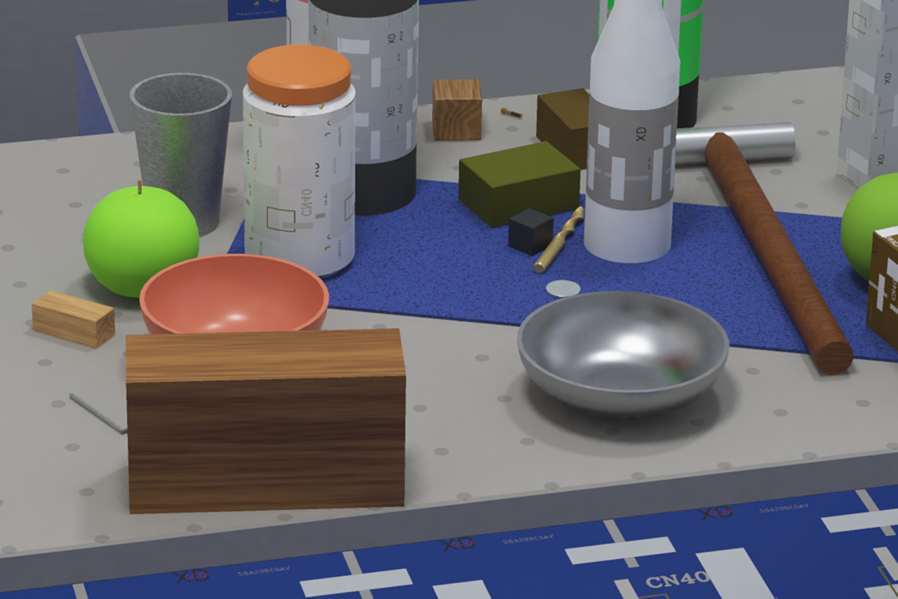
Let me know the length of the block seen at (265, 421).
~0.5 feet
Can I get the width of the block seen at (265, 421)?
~0.4 feet
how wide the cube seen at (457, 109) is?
~0.1 feet
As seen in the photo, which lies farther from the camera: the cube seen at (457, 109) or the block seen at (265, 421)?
the cube
